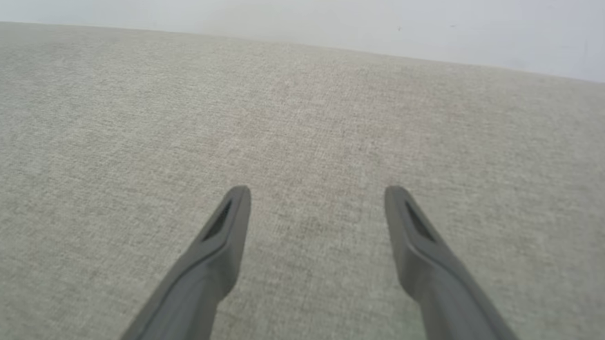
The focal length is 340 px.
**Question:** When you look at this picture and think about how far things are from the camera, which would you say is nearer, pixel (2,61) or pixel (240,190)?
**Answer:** Pixel (240,190)

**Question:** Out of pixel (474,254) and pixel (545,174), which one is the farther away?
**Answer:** Pixel (545,174)

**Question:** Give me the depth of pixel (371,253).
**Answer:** 11.8 cm

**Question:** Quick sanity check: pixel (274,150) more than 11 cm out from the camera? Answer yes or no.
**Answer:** Yes

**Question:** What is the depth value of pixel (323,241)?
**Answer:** 12.3 cm

